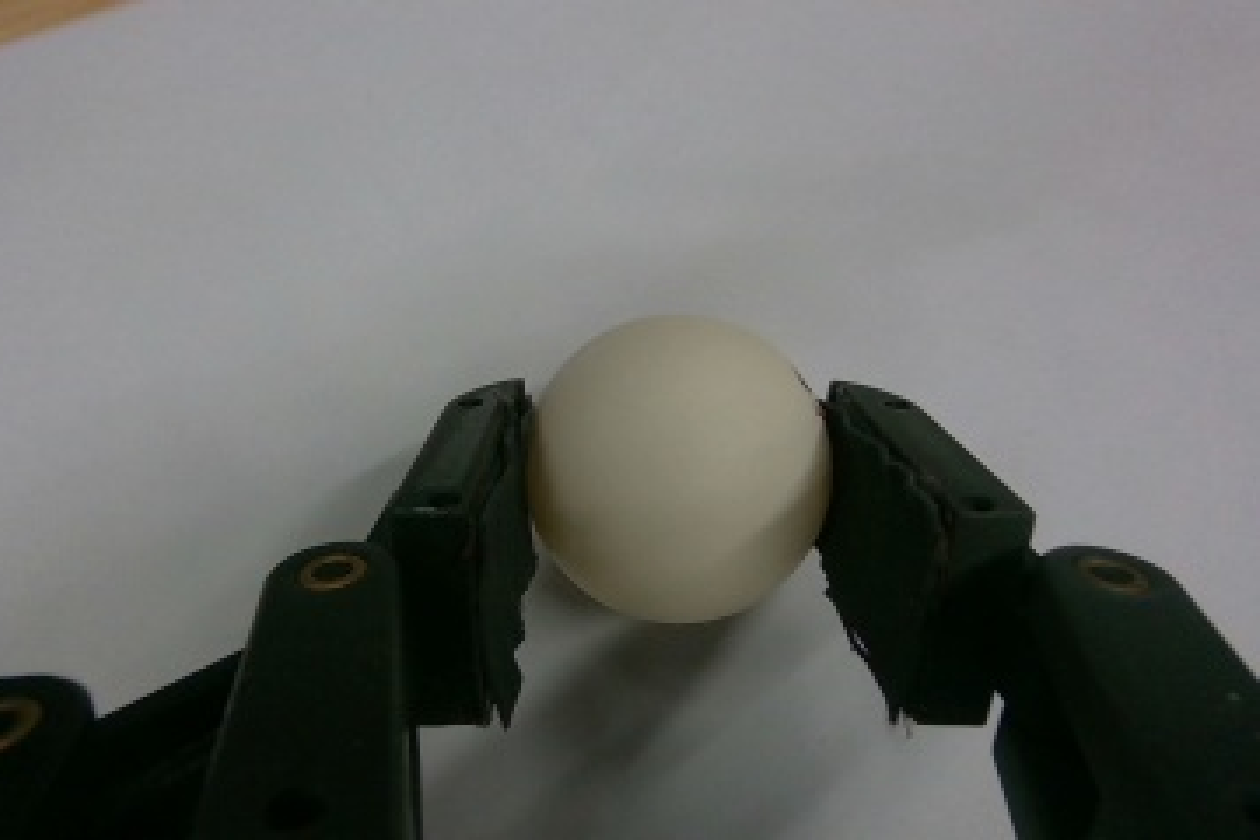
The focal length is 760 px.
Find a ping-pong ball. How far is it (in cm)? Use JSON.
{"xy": [680, 453], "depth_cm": 7.2}
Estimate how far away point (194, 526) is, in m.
0.114
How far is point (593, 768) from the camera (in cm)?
10.3
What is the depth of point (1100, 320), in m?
0.144
